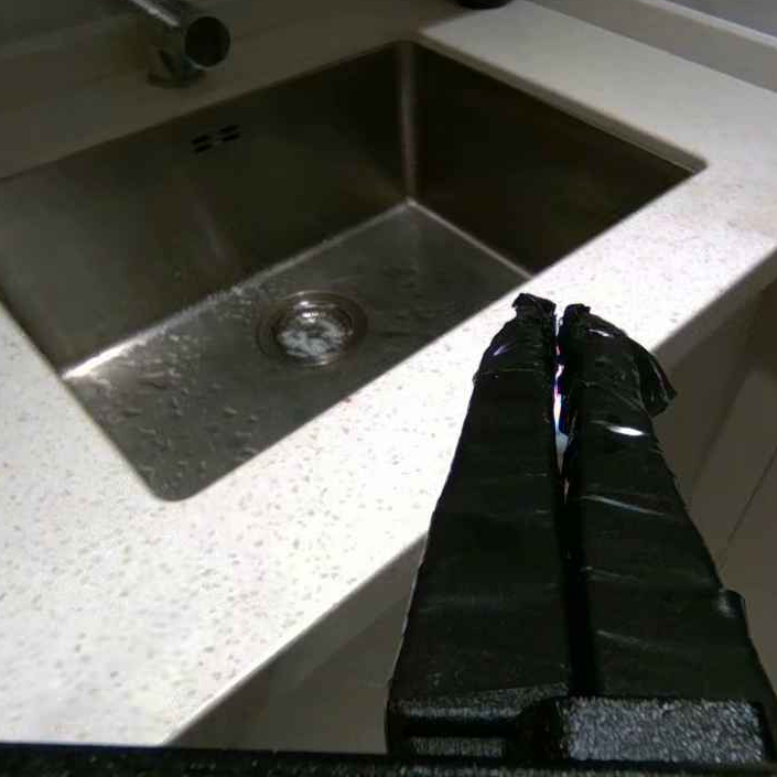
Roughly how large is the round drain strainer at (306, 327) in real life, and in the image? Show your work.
True span ≈ 11.1 cm
Opposite edges: (260, 327), (366, 327)
Span in the image = 366 - 260 = 106 px
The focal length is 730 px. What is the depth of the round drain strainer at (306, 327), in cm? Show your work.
Distance from the camera = focal length · true span / span in the image = 730 · 11.1 / 106 = 76.4 cm
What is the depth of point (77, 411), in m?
0.407
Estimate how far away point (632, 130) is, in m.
0.653
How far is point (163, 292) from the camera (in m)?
0.743
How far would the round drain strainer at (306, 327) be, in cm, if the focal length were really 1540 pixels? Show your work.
Distance from the camera = focal length · true span / span in the image = 1540 · 11.1 / 106 = 161.3 cm
